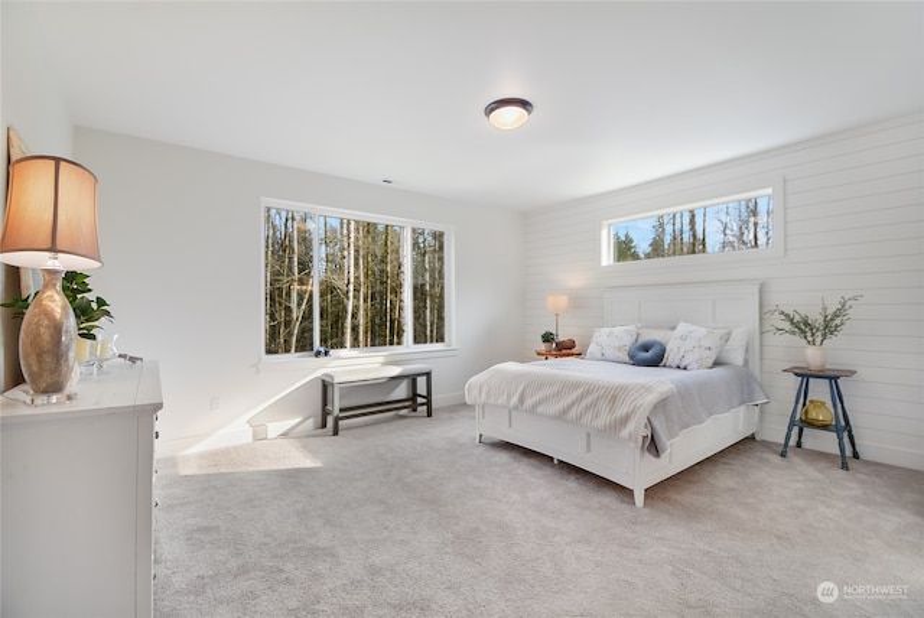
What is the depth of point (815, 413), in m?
3.307
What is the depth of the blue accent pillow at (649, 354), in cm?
390.3
